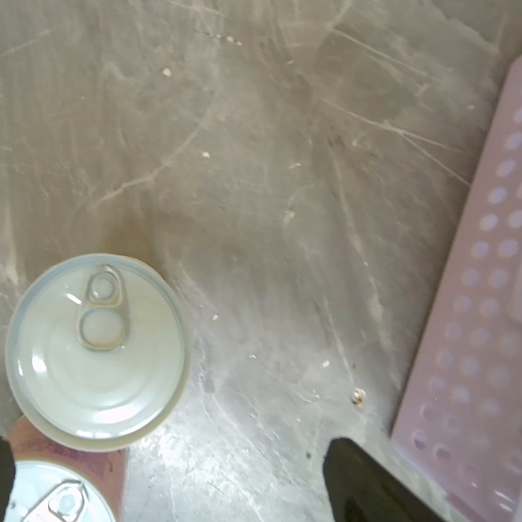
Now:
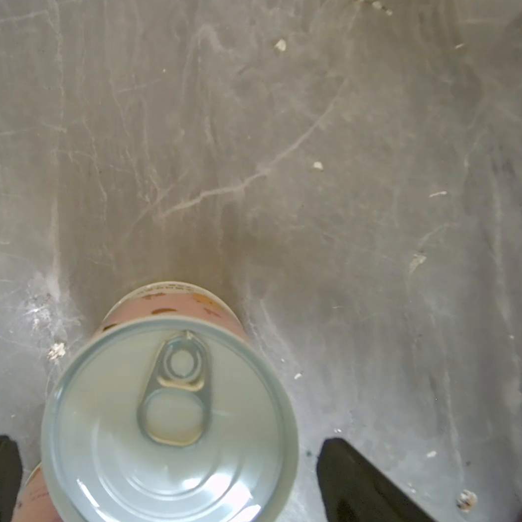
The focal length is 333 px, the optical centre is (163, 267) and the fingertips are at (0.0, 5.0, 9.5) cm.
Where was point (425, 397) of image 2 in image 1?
[313, 319]
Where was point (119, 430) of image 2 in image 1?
[63, 345]
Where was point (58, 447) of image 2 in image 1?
[19, 365]
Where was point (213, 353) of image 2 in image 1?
[124, 278]
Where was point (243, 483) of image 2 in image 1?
[159, 371]
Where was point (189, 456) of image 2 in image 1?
[117, 356]
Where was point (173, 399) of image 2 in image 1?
[100, 315]
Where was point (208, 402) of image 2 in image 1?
[126, 313]
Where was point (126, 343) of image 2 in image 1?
[61, 281]
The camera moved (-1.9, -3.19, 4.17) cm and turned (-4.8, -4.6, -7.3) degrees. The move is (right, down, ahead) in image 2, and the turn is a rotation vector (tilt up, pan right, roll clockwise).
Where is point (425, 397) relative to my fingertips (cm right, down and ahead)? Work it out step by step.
Match in image 1: (313, 319)
Lens distortion: small
Corrected for the turn = (313, 319) rotated by (4.8, 4.6, 7.3) degrees = (338, 313)
Disparity in x = 338 - 425 = -87 px
Pixels from centre = 338 - 163 = 175 px
Depth = (focal length * move right - pixels from centre * move ahead) / disparity = (333 * (-1.9) - 175 * 4.17) / (-87) = (-632.7 - 729.75) / (-87) = -1362.45 / (-87) = 15.7 cm
Right of the camera ≈ 12.4 cm
Down from the camera ≈ 5.7 cm
Offset = (right, down, depth) - fingertips = (12.4, 5.7, 15.7) - (0.0, 5.0, 9.5) = (12.4, 0.7, 6.2) cm
Between the fingers? no
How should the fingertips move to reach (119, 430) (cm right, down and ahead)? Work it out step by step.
Match in image 1: (63, 345)
Lens distortion: small
Corrected for the turn = (63, 345) rotated by (4.8, 4.6, 7.3) degrees = (86, 304)
Disparity in y = 304 - 430 = -126 px
Pixels from centre = 304 - 267 = 37 px
Depth = (focal length * move down - pixels from centre * move ahead) / disparity = (333 * (-3.19) - 37 * 4.17) / (-126) = (-1062.27 - 154.29) / (-126) = -1216.56 / (-126) = 9.7 cm
Right of the camera ≈ -1.3 cm
Down from the camera ≈ 4.4 cm
Offset = (right, down, depth) - fingertips = (-1.3, 4.4, 9.7) - (0.0, 5.0, 9.5) = (-1.3, -0.6, 0.2) cm
Between the fingers? yes
